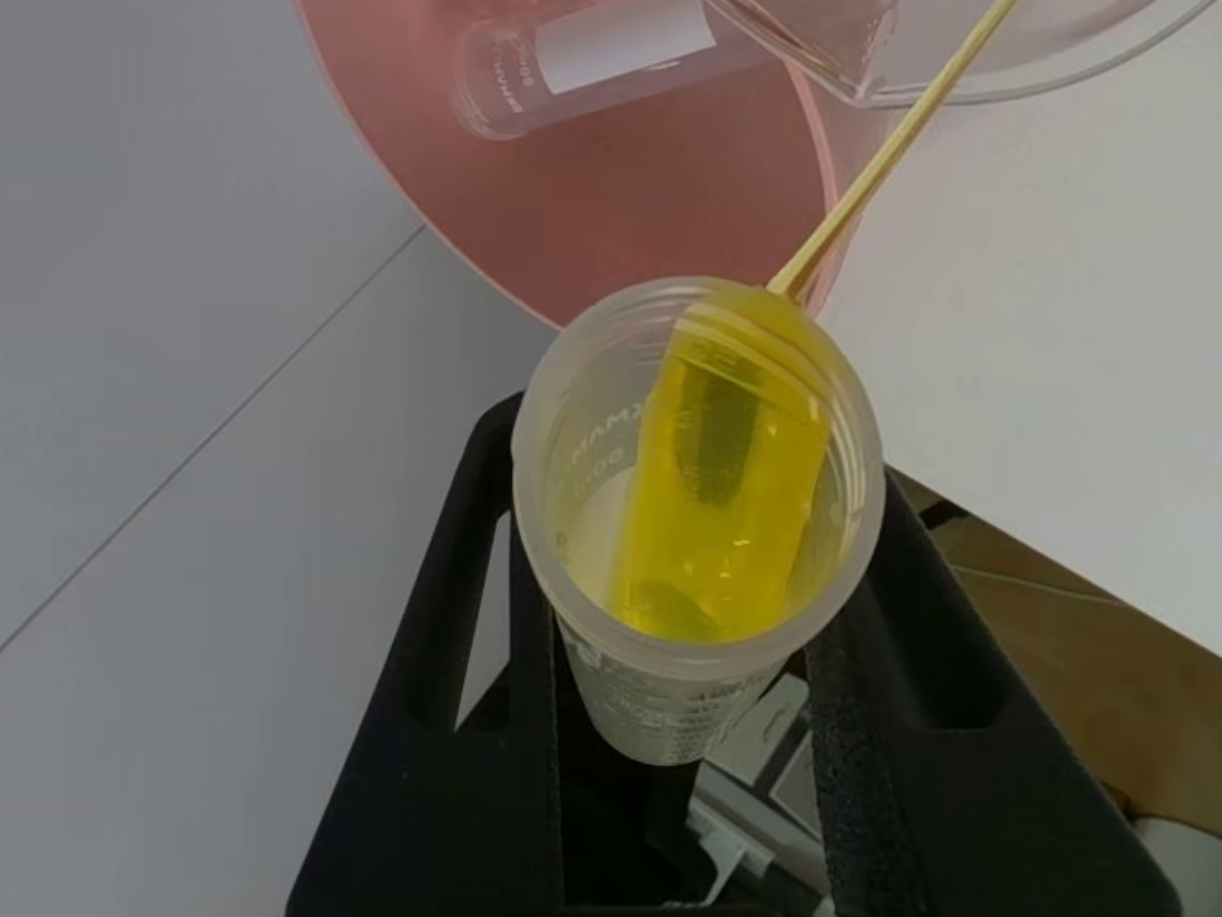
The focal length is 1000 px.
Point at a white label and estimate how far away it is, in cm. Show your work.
Pixel: (633, 31)
Edges: (610, 0), (632, 71)
Size in the image = √((632 − 610)² + (71 − 0)²) = 74 px
Real size ≈ 1.6 cm
Distance = focal length × real size ÷ size in the image = 1000 × 1.6 ÷ 74 = 21.6 cm
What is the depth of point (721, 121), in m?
0.274
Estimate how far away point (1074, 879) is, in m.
0.065
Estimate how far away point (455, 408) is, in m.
0.546
